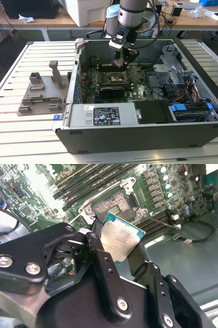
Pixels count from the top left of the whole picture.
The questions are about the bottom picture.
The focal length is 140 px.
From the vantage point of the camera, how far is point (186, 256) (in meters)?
0.208

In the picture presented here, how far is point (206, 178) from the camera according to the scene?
0.214 m

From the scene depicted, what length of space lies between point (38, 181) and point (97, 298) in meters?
0.200

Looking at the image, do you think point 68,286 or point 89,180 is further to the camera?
point 68,286

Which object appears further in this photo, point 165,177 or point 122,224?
point 165,177

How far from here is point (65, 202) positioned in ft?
0.695

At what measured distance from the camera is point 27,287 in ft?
0.190

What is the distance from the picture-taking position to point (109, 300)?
62mm

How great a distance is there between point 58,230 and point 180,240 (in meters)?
0.215

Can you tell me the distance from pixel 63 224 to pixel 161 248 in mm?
194

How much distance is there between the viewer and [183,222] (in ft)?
0.841

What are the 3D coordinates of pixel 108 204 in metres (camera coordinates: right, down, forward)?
(0.001, -0.067, 0.221)

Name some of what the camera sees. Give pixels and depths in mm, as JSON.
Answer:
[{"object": "socket", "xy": [117, 203], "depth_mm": 222}, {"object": "cpu", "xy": [119, 237], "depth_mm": 145}]

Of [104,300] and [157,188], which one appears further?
[157,188]

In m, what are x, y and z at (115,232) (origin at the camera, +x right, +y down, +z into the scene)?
(0.007, -0.013, 0.141)

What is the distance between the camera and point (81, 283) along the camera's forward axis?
0.074 m

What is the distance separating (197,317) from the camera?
0.282 feet

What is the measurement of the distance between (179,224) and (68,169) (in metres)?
0.203
